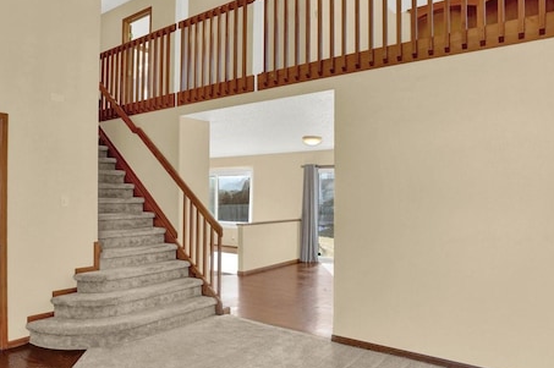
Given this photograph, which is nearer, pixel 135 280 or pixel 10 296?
pixel 10 296

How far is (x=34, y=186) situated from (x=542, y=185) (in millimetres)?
4318

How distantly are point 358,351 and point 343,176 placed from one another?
5.25 feet

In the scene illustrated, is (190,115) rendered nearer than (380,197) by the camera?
No

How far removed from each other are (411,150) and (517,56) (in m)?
1.01

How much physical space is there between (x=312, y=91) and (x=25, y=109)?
275cm

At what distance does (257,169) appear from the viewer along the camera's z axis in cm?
1030

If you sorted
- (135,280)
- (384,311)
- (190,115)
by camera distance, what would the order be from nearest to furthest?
1. (384,311)
2. (135,280)
3. (190,115)

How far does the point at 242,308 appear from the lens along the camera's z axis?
4.93 metres

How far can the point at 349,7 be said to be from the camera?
6232 millimetres

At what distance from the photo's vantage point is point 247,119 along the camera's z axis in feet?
18.1

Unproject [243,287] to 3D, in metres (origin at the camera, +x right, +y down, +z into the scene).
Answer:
(-0.51, 1.61, 6.15)

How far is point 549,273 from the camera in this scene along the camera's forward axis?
2881 mm

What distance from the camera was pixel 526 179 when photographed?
9.81 ft

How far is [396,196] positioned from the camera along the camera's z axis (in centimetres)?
353

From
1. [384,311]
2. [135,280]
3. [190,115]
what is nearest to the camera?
[384,311]

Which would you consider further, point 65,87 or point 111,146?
point 111,146

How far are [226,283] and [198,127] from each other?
2540mm

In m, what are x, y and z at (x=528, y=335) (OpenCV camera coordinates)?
(1.85, 1.11, 2.92)

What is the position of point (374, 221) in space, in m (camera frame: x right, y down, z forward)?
(0.88, 0.35, 3.64)

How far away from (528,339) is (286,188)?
7110 mm

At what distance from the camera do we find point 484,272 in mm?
3108

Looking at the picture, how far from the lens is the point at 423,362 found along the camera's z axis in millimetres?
3295
